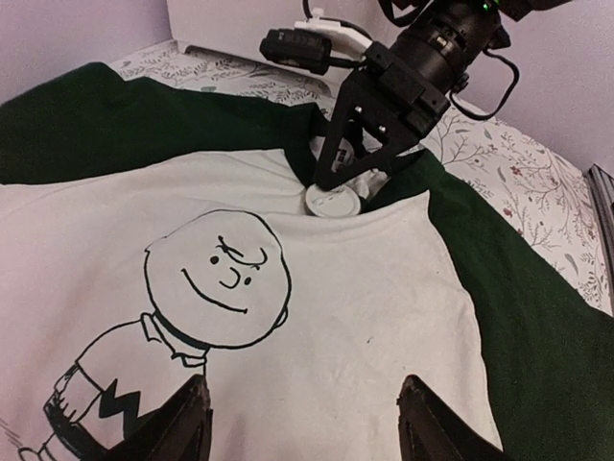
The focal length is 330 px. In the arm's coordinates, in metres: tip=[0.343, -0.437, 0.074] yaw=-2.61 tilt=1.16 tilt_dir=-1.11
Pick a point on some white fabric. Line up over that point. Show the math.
White fabric: at (380, 309)
Spot straight below the gripper: (284, 421)
Error right in the image ≈ 0.058 m
Error up in the image ≈ 0.068 m
Image right, in the arm's axes = (cos(yaw), sin(yaw)) = (cos(-2.61), sin(-2.61)) = (-0.862, -0.507)
Image up, in the arm's axes = (-sin(yaw), cos(yaw)) = (0.507, -0.862)
Move = error right * image right + error up * image up = 0.058 * (-0.862, -0.507) + 0.068 * (0.507, -0.862) = (-0.016, -0.088) m
Goal = tip + move = (0.343, -0.437) + (-0.016, -0.088) = (0.327, -0.525) m
Length of the move = sqrt((-0.016)^2 + (-0.088)^2) = 0.089 m
Lined up before moving (within 0.02 m)? 0.089 >= 0.02, so no
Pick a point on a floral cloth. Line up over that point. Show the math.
Floral cloth: at (538, 191)
Spot straight below the gripper: (284, 421)
Error right in the image ≈ 0.297 m
Error up in the image ≈ 0.225 m
Image right, in the arm's axes = (cos(yaw), sin(yaw)) = (cos(-2.61), sin(-2.61)) = (-0.862, -0.507)
Image up, in the arm's axes = (-sin(yaw), cos(yaw)) = (0.507, -0.862)
Move = error right * image right + error up * image up = 0.297 * (-0.862, -0.507) + 0.225 * (0.507, -0.862) = (-0.142, -0.345) m
Goal = tip + move = (0.343, -0.437) + (-0.142, -0.345) = (0.201, -0.782) m
Length of the move = sqrt((-0.142)^2 + (-0.345)^2) = 0.373 m
Lined up before moving (within 0.02 m)? 0.373 >= 0.02, so no
